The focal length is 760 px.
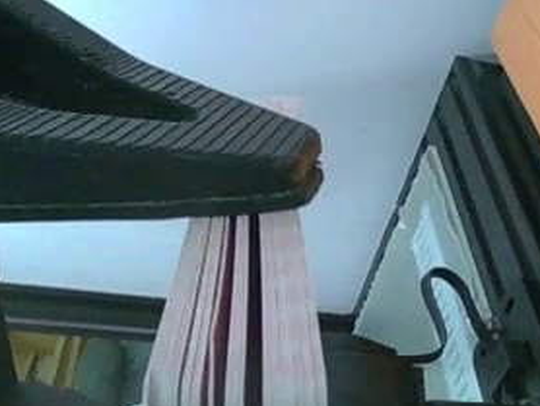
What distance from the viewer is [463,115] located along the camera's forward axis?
19.91 inches

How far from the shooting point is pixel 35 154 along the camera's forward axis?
0.274 feet

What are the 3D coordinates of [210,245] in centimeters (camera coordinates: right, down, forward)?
(-0.6, 0.5, 8.2)

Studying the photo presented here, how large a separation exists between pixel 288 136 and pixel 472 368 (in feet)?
1.14

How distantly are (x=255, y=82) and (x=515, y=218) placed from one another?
215 millimetres

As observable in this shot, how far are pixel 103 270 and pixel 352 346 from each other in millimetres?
388

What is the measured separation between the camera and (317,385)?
63 mm

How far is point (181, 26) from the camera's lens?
0.51 meters

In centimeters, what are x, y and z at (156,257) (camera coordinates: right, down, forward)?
(-9.2, 4.6, 64.5)

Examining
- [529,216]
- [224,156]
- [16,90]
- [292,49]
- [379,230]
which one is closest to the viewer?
[224,156]

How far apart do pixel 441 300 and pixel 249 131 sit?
14.25 inches

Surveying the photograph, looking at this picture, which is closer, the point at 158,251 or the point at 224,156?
the point at 224,156

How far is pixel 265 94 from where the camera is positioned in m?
0.55

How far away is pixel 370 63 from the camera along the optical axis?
52.9 centimetres

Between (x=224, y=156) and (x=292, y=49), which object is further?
(x=292, y=49)

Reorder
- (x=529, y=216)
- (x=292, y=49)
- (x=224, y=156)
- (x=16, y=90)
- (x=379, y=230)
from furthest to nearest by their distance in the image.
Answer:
(x=379, y=230)
(x=292, y=49)
(x=529, y=216)
(x=16, y=90)
(x=224, y=156)

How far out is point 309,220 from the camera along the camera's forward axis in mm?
621

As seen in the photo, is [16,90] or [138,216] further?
[16,90]

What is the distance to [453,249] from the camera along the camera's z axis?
48.5 cm

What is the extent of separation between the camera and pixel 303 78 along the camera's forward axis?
537 millimetres

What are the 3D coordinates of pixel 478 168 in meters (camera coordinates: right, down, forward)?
(0.130, -0.022, 0.464)
